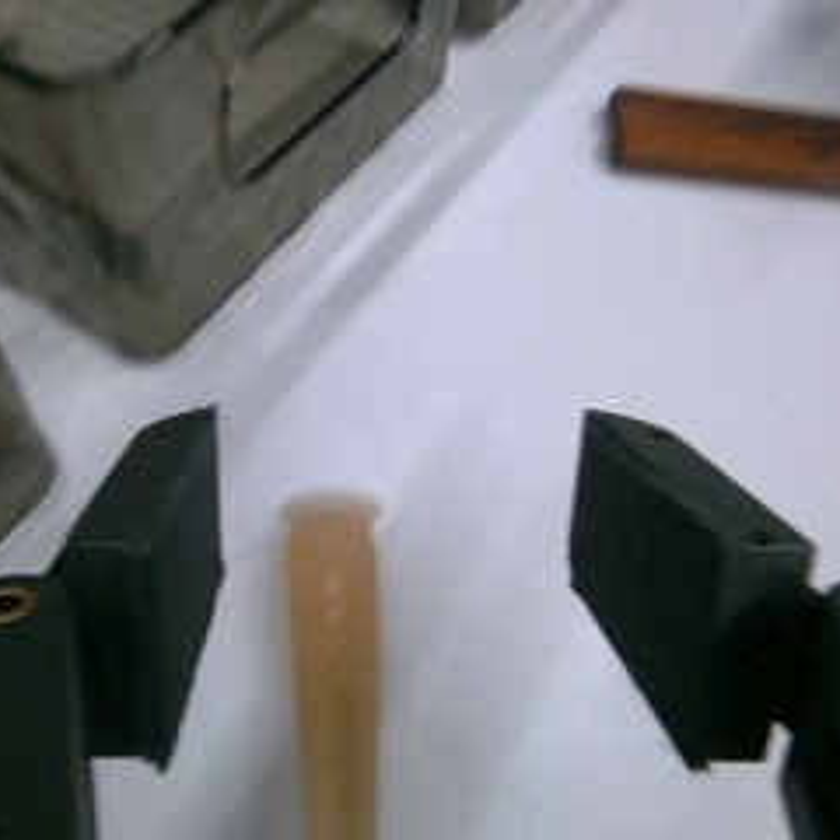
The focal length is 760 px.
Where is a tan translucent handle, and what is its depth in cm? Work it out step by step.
Pixel: (330, 519)
Opposite edges: (295, 668), (376, 668)
Span in pixels = 376 - 295 = 81 px
True span ≈ 1.5 cm
Depth = focal length * true span / span in pixels = 760 * 1.5 / 81 = 14.1 cm
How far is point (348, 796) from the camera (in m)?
0.129
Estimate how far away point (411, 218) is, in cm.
21.6
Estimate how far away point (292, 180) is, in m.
0.193
